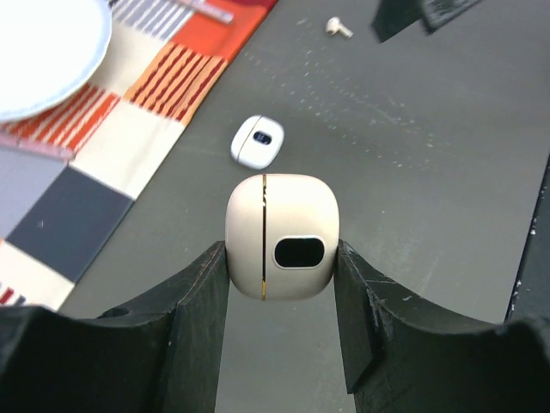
I need the width of the charging case at (281, 217).
Options: 43 mm | 20 mm
Answer: 43 mm
Which would the camera see as farther away: the white earbud at (335, 26) or the charging case at (281, 217)?
Options: the charging case | the white earbud
Answer: the white earbud
Tell me the distance between the charging case at (281, 217) and the white earbud at (335, 26).
Options: 52 mm | 356 mm | 188 mm | 99 mm
Answer: 356 mm
